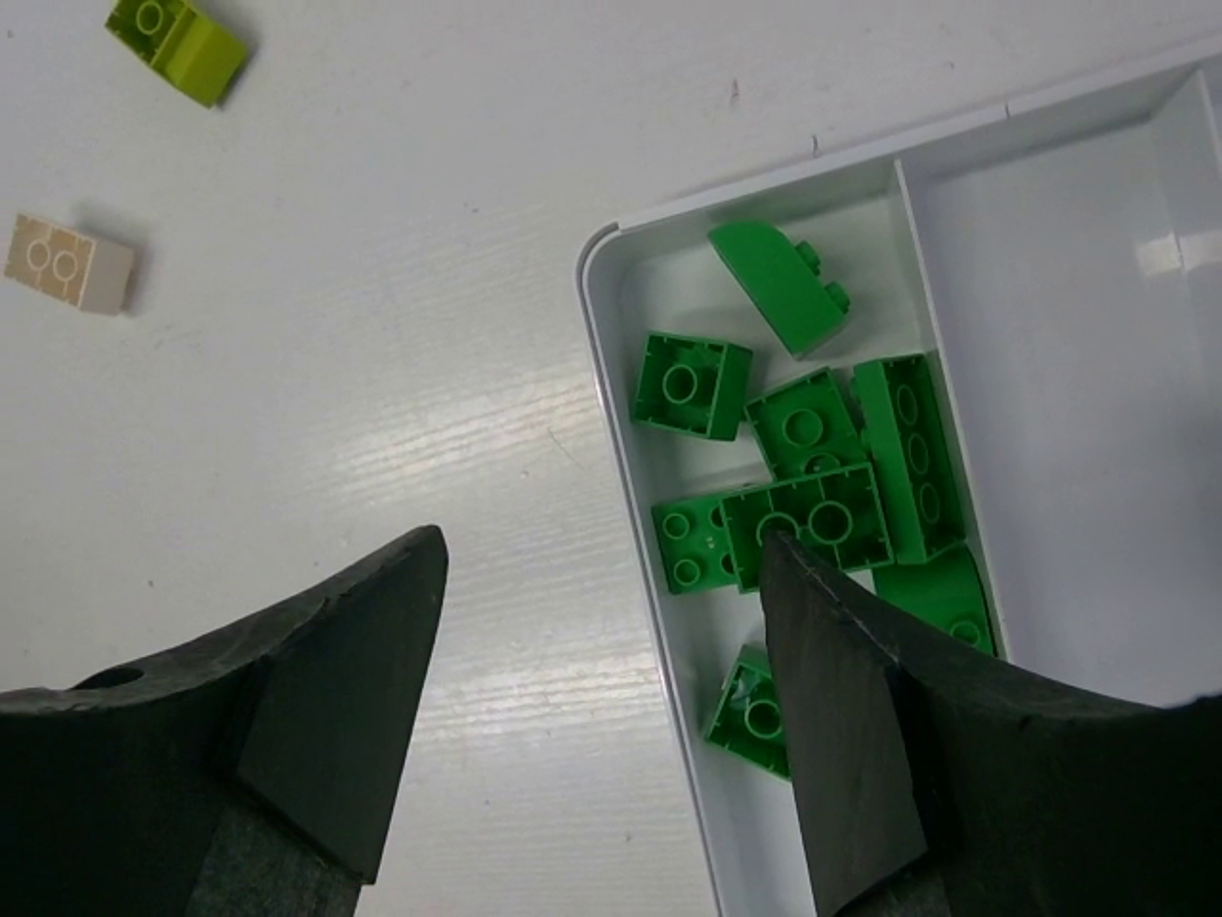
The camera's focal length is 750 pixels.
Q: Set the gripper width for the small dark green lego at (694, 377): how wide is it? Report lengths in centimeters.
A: 3.6 centimeters
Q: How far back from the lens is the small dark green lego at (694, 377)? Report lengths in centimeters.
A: 24.6 centimeters
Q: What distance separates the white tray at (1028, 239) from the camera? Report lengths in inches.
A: 9.5 inches
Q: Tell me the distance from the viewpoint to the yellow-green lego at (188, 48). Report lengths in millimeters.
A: 301 millimeters
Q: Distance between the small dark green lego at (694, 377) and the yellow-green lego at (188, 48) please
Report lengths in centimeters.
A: 25.0 centimeters
